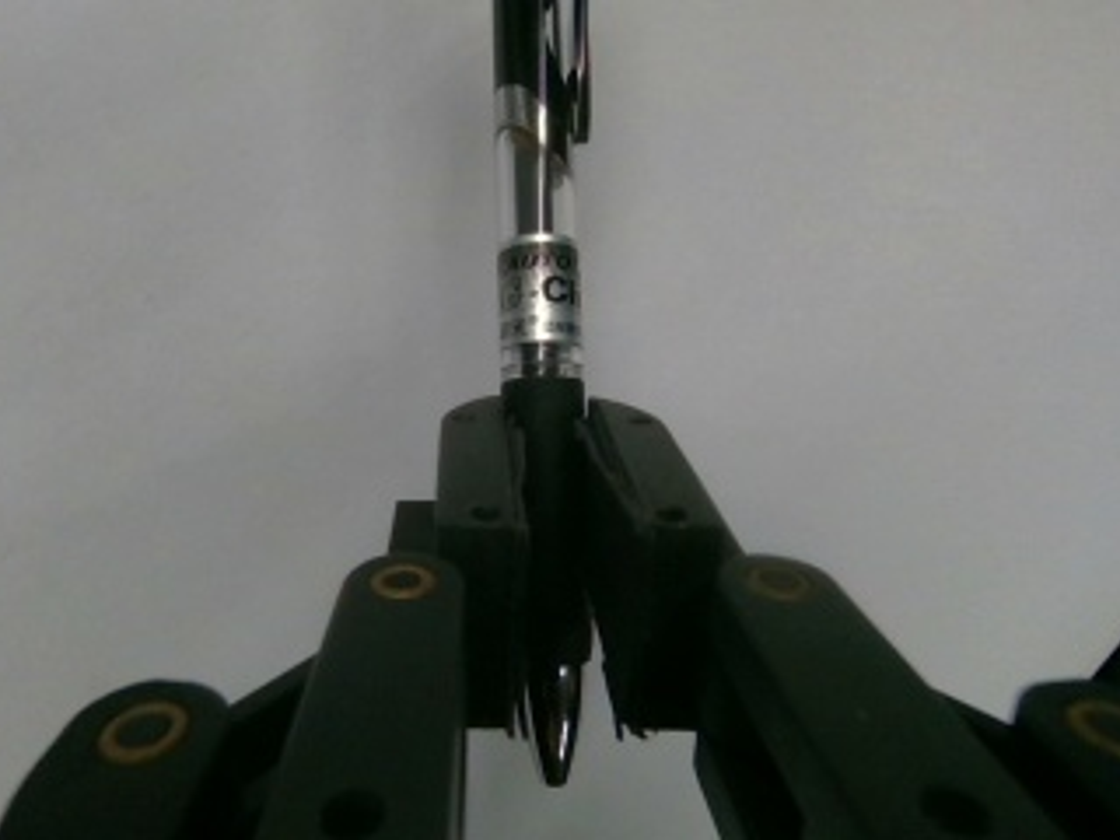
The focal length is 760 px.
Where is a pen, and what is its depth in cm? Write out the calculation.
Pixel: (537, 47)
Opposite edges: (503, 393), (584, 393)
Apparent span = 584 - 503 = 81 px
Real span ≈ 1.0 cm
Depth = focal length · real span / apparent span = 760 · 1.0 / 81 = 9.4 cm
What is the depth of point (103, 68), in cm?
14.7
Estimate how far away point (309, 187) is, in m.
0.146
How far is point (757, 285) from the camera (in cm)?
15.0
